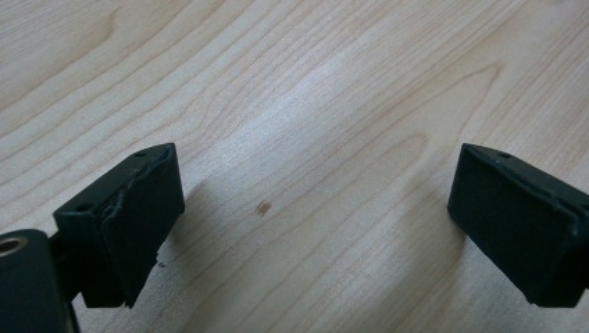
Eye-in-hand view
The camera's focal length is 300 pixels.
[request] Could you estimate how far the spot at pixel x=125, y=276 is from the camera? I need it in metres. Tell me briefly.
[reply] Roughly 0.063 m from the viewpoint.
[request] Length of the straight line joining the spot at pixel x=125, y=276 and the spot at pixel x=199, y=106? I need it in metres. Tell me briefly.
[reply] Somewhere around 0.068 m.
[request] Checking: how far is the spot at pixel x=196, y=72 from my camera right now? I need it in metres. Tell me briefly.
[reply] Estimated at 0.119 m.
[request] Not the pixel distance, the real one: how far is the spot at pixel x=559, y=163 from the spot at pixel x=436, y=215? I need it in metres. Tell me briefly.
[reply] Estimated: 0.050 m.
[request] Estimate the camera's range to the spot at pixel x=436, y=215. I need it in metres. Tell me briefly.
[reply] That's 0.098 m.
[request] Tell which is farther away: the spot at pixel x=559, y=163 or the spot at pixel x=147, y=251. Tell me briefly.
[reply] The spot at pixel x=559, y=163 sits farther back.
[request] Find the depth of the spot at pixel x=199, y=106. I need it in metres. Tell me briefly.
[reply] I'd estimate 0.113 m.
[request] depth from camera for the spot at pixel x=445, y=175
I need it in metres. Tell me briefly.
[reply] 0.104 m from the camera.
